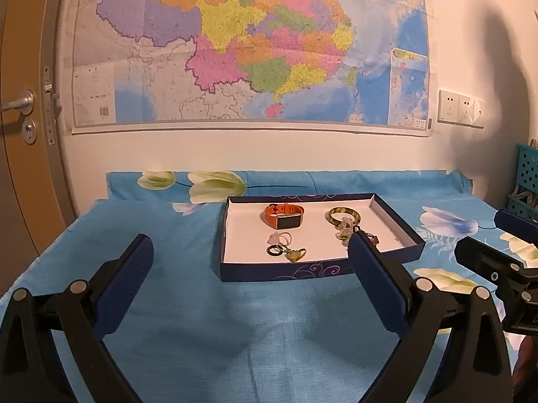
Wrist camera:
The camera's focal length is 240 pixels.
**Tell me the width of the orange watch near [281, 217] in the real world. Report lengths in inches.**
around 2.5 inches

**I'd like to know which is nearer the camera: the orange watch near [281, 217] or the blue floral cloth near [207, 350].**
the blue floral cloth

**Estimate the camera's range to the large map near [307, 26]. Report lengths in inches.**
around 17.2 inches

